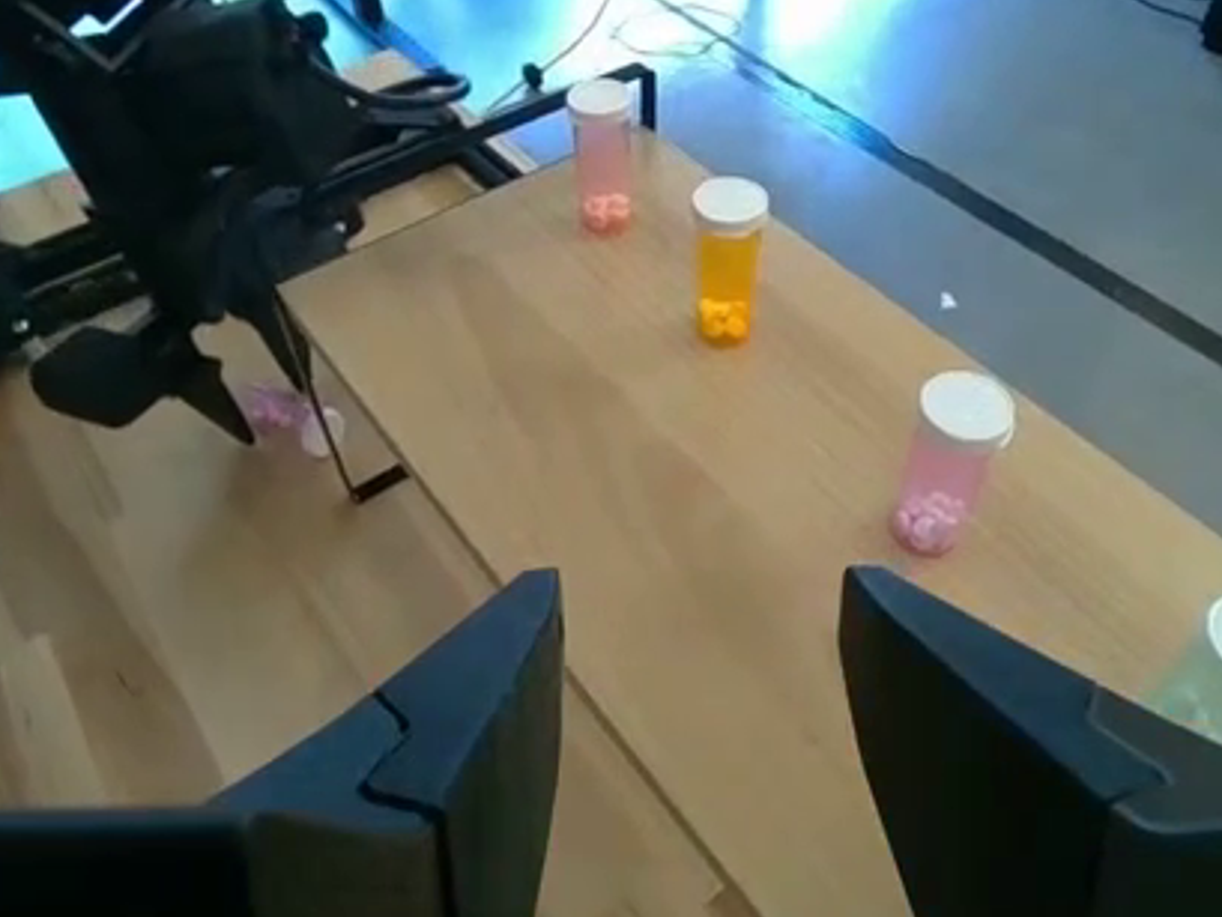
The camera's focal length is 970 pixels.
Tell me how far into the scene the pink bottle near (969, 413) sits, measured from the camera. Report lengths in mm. 272mm.
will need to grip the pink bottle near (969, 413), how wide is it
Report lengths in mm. 22mm.
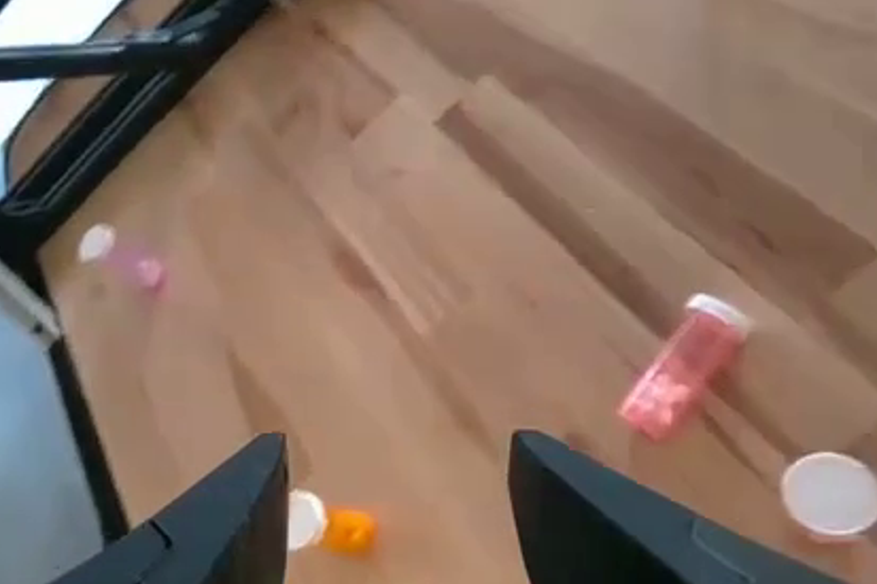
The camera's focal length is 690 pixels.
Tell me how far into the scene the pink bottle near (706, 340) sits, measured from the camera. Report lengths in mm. 295mm.
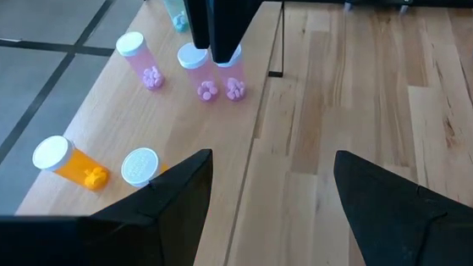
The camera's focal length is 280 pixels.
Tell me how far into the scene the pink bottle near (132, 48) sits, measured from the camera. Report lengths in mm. 256mm.
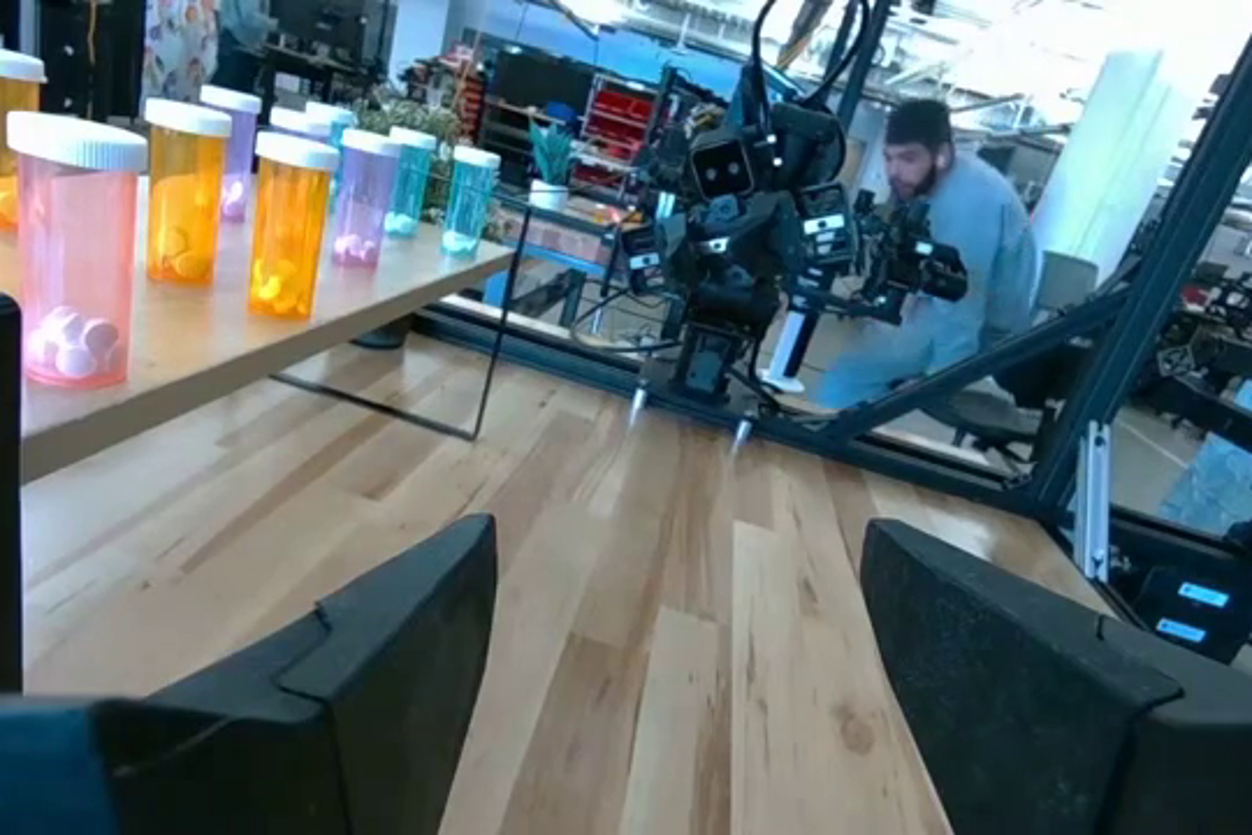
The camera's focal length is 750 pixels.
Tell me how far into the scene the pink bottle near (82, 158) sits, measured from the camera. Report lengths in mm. 167mm.
